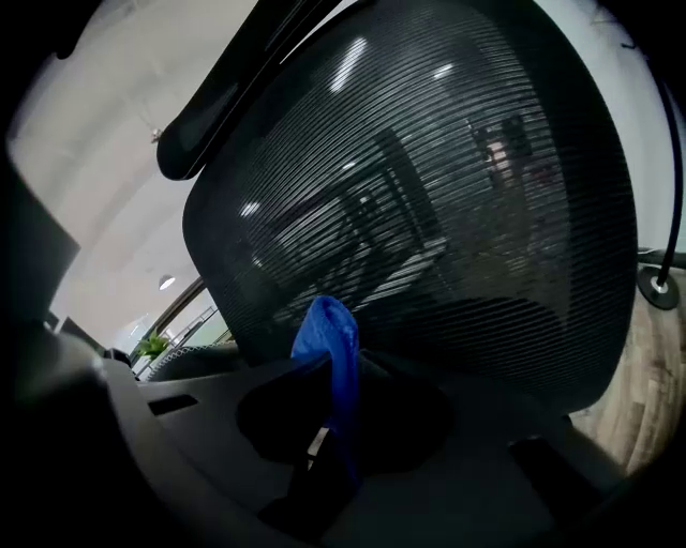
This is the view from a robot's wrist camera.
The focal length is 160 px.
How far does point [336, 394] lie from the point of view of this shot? 8.8 cm
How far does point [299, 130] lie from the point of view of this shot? 11.2 cm
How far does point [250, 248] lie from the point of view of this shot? 16.8 cm
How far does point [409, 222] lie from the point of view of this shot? 10.7 cm
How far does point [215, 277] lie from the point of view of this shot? 20.6 cm
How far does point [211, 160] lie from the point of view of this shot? 15.6 cm
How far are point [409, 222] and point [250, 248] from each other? 16.7 cm
